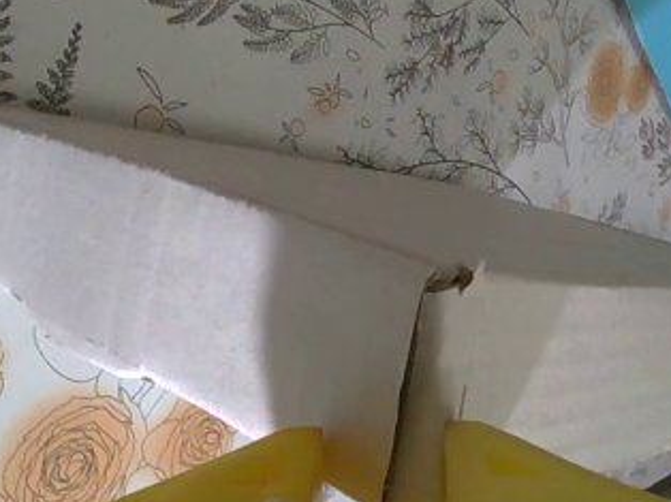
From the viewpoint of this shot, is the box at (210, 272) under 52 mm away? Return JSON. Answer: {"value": false}
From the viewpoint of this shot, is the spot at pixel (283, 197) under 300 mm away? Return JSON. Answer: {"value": true}
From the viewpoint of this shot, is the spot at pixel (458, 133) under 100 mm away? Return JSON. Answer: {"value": false}
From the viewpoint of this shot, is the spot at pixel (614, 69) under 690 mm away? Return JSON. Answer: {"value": true}
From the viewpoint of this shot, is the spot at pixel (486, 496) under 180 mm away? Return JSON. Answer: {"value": true}
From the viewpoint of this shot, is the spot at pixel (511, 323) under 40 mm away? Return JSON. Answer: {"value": false}
